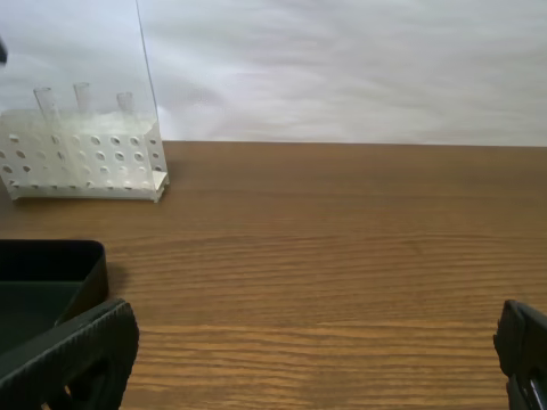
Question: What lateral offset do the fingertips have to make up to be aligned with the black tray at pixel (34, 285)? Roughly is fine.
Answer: Maybe 26 cm left.

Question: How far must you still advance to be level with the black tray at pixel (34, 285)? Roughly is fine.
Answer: The black tray at pixel (34, 285) is 15 cm ahead.

